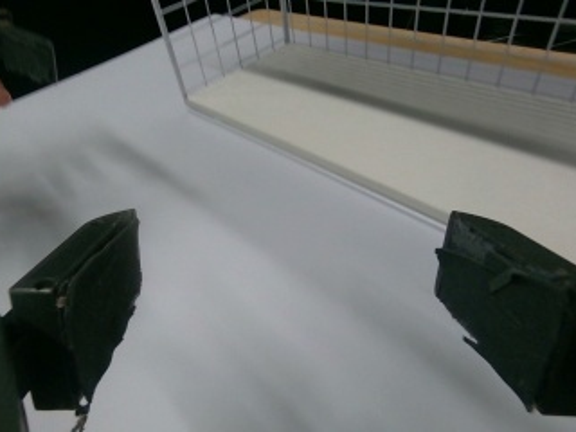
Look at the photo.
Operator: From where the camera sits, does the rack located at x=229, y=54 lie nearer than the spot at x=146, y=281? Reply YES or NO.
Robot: NO
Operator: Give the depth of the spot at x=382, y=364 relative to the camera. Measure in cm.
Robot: Roughly 19.1 cm.
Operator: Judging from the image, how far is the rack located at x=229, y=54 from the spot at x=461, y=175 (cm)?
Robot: The distance is about 34.3 cm.
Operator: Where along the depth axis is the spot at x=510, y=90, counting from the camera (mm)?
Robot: 332 mm, roughly.
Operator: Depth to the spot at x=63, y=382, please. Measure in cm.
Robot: Estimated at 6.3 cm.
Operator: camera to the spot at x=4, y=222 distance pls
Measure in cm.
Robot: Close to 29.8 cm.
